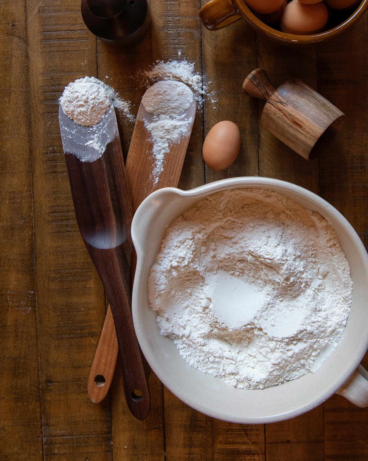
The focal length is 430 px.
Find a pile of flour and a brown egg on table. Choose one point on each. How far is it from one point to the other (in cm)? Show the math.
Pile of flour: at (252, 288), depth ~ 49.3 cm
Brown egg on table: at (221, 145), depth ~ 47.0 cm
Gap in the image plane ~ 16.2 cm
Depth gap = 49.3 - 47.0 = 2.3 cm
Straight-line distance = sqrt(gap in the image plane**2 + depth gap**2) = sqrt(16.2**2 + 2.3**2) = 16.4 cm
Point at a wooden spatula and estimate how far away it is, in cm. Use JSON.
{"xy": [107, 236], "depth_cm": 48.8}
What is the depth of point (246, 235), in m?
0.475
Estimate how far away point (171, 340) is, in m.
0.477
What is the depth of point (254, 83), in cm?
46.9
